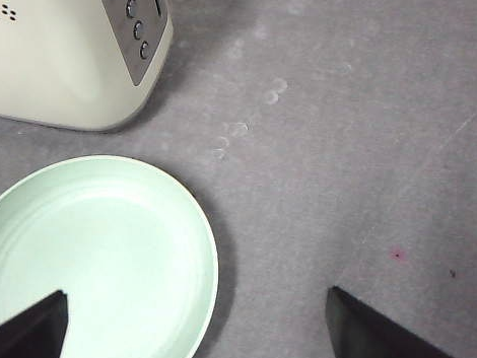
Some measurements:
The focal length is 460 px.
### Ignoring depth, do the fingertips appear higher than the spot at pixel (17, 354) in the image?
yes

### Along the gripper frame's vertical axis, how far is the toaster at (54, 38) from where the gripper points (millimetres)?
58 mm up

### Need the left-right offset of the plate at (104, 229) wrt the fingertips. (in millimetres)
75 mm to the left

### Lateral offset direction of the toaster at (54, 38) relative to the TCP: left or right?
left

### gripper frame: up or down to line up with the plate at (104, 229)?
down

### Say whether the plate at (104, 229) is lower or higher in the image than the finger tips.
higher

